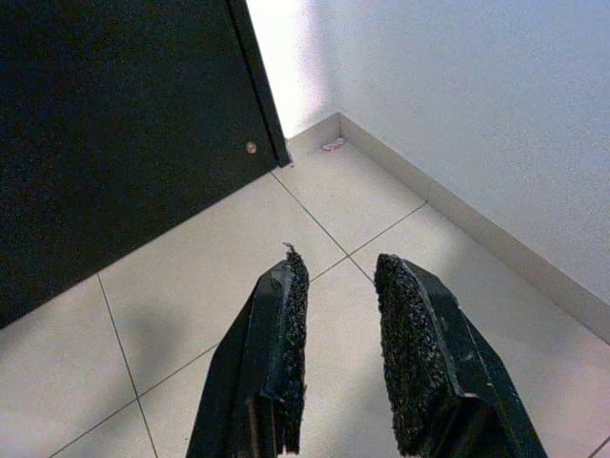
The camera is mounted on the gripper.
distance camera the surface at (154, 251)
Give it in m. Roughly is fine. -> 1.09
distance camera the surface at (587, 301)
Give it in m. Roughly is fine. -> 0.74
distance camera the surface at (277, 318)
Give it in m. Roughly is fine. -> 0.08
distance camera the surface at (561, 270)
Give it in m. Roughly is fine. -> 0.76
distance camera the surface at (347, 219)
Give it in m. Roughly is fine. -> 1.03
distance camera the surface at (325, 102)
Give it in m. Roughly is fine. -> 1.14
